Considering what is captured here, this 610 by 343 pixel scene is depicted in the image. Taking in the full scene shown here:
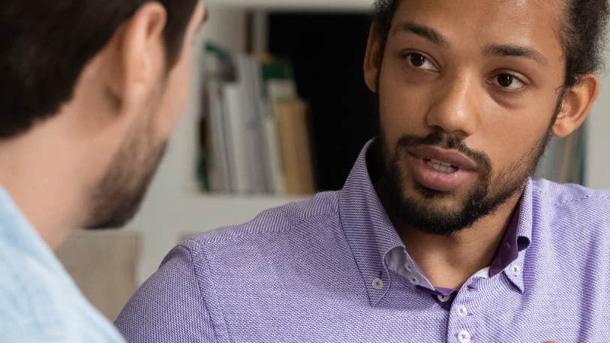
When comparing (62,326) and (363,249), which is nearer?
(62,326)

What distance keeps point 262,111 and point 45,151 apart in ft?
7.76

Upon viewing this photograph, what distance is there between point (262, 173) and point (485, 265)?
1.71 metres

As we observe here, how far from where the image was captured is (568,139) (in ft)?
10.4

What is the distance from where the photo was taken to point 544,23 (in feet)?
5.14

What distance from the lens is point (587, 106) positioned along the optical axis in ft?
5.66

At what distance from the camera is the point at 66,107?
875 millimetres

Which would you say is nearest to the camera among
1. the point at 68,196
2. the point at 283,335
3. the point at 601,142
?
the point at 68,196

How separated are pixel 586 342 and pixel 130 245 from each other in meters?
1.85

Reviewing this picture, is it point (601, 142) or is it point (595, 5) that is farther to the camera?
point (601, 142)

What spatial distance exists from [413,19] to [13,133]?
76 centimetres

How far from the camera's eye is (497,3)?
1.55 m

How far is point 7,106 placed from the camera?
0.84 meters

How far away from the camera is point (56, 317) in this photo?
28.9 inches

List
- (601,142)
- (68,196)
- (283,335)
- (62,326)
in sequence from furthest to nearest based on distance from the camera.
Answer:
(601,142), (283,335), (68,196), (62,326)

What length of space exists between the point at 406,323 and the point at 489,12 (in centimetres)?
34

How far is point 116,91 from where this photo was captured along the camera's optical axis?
34.7 inches

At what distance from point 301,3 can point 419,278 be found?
68.5 inches

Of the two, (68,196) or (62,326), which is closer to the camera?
(62,326)

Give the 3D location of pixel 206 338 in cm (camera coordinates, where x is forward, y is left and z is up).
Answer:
(146, 10, -17)

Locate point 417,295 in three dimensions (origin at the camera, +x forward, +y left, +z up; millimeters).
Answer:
(1511, -117, -128)

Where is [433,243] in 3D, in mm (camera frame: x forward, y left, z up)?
(1552, -137, -77)

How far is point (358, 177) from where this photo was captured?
5.17ft
